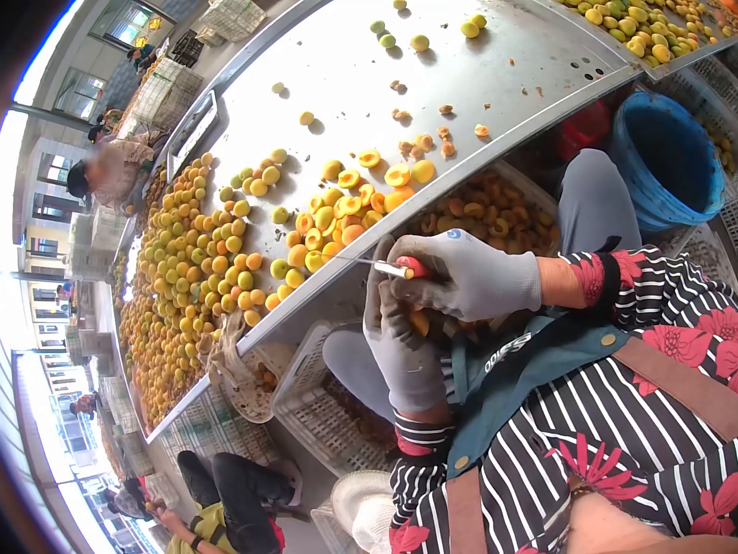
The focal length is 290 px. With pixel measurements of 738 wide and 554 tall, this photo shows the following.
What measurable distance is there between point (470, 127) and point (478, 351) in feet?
1.345

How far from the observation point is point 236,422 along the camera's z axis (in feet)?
3.491

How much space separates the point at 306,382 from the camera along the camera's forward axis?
33.85 inches

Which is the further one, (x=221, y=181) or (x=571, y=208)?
(x=221, y=181)

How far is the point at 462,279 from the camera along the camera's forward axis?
22.5cm

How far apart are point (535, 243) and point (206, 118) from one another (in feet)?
4.168

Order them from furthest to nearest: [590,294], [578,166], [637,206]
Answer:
1. [637,206]
2. [578,166]
3. [590,294]

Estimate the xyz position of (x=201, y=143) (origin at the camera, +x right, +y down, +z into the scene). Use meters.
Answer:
(-0.644, -0.490, 0.843)

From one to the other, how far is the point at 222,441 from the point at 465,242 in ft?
3.935

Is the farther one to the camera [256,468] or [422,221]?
[256,468]

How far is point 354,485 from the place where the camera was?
60.4 centimetres

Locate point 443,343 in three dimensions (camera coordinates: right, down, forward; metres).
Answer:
(0.137, 0.124, 0.505)

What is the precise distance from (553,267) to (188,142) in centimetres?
133.7

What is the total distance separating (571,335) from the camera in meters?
0.232

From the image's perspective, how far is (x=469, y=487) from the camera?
17.7 centimetres

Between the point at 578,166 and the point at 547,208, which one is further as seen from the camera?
the point at 547,208

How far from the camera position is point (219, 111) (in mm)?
833

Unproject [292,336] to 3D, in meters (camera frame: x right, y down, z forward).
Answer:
(-0.319, 0.239, 1.123)

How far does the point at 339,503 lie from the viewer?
63.5 centimetres

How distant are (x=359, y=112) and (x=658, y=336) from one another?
63.7 centimetres

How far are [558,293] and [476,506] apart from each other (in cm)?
20.3

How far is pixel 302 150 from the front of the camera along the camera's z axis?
0.607 meters

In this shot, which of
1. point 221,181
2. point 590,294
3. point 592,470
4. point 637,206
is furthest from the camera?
point 221,181
